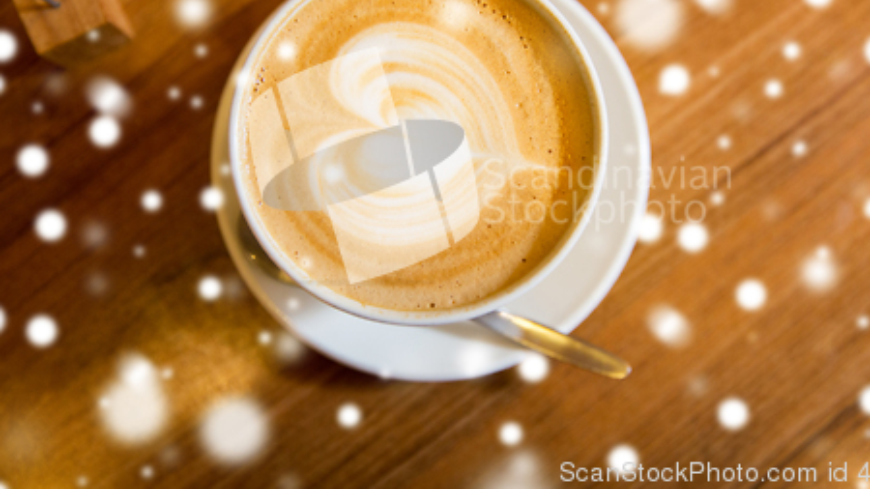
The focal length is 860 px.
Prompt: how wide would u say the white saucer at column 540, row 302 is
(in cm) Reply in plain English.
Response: 13.3 centimeters, roughly.

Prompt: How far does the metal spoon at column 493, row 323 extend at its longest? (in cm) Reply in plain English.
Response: Probably 13.3 centimeters.

